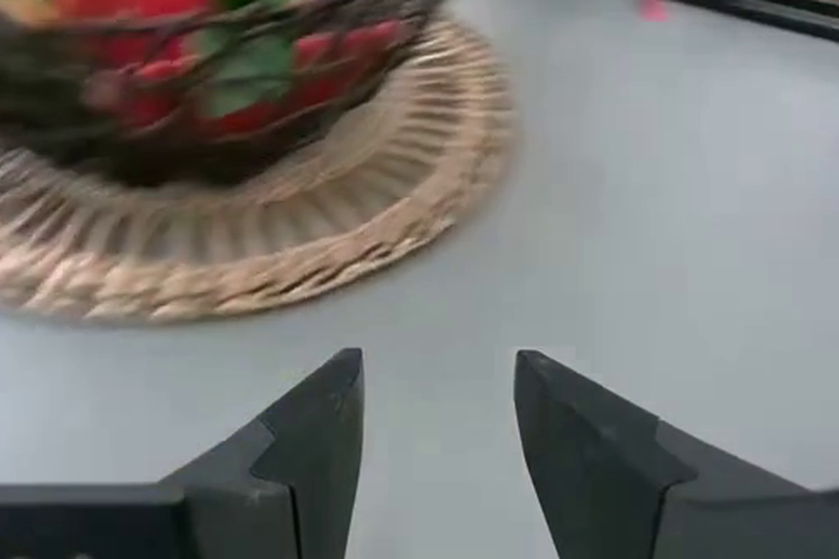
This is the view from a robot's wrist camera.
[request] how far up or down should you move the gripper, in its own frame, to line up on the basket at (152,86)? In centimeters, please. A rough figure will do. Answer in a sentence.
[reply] The up/down offset of the basket at (152,86) from the tool axis, in the gripper's frame, is 5 cm up.
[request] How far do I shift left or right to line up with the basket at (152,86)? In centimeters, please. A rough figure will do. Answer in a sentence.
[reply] Seen from the wrist camera, the basket at (152,86) is offset from the fingertips by 10 cm left.
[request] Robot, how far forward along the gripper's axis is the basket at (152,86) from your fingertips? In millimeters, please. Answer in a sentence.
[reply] In the pointing direction, the distance still to close between the jaws and the basket at (152,86) is 111 mm.
